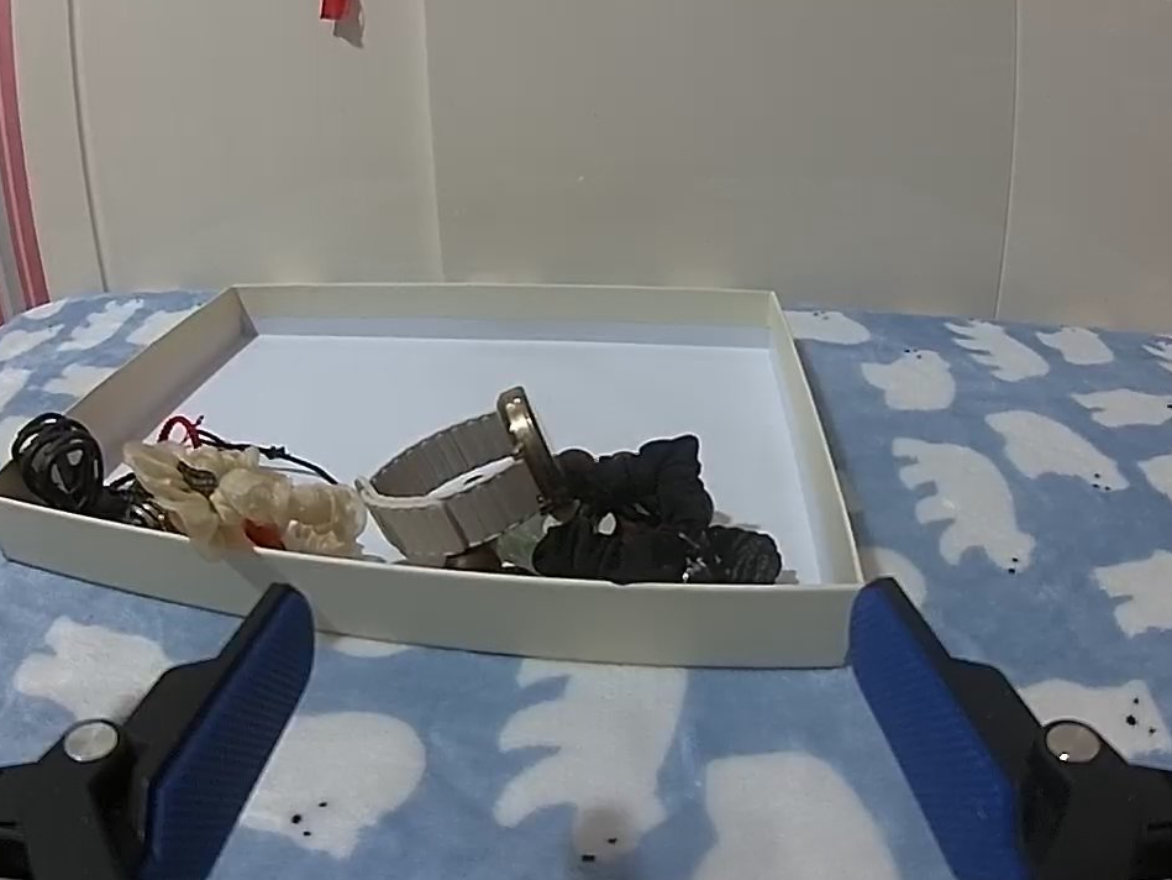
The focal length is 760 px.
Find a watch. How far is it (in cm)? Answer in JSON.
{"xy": [427, 524], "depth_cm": 23.3}
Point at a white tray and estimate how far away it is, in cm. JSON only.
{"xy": [331, 373], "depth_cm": 40.3}
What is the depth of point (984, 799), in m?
0.060
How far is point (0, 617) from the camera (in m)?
0.215
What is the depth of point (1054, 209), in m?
0.457
